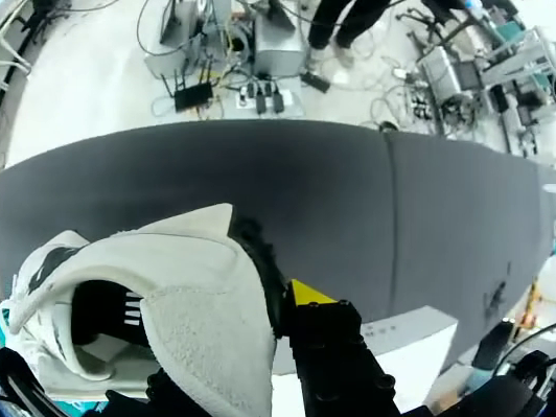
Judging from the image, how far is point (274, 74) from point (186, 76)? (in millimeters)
Around 456 millimeters, point to point.

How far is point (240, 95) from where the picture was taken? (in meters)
That's 0.946 meters.

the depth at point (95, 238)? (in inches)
Close to 11.7 inches.

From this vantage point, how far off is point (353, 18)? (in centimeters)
Estimated at 82.3 centimeters.

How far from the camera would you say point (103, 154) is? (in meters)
That's 0.301 meters.

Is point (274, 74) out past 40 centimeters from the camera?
Yes.

